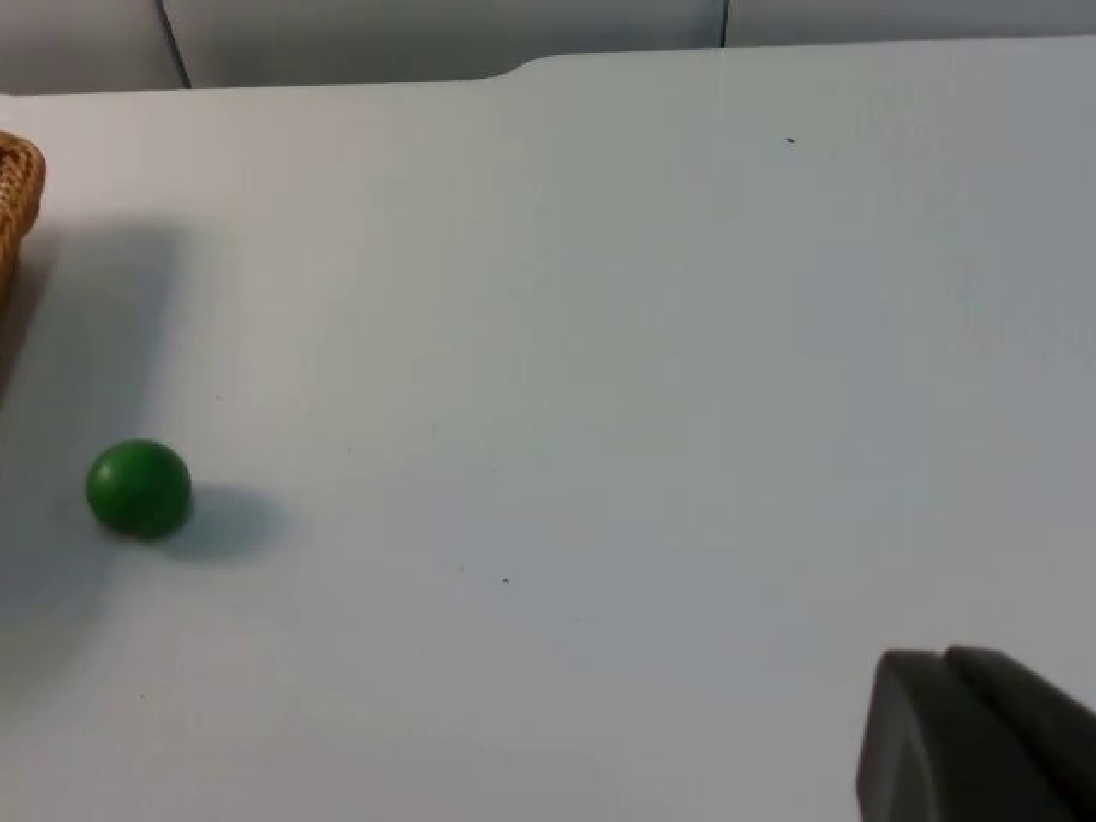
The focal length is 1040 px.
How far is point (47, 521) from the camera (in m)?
0.495
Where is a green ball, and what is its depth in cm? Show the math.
Position in the image: (139, 480)
Opposite edges: (138, 440), (138, 536)
Apparent size = 536 - 440 = 96 px
Actual size ≈ 4.3 cm
Distance from the camera = focal length · actual size / apparent size = 1040 · 4.3 / 96 = 46.6 cm
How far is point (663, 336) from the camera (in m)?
0.560
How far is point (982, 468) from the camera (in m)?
0.491
